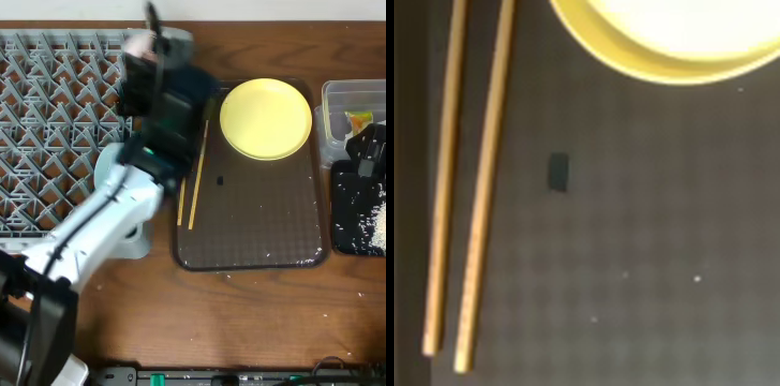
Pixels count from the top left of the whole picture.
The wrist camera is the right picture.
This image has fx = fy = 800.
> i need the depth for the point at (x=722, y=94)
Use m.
0.372
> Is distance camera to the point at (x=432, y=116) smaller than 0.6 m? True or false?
True.
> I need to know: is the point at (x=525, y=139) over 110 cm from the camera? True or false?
False.
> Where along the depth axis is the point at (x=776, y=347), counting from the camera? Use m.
0.351
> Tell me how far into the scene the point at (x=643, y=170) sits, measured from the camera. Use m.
0.394
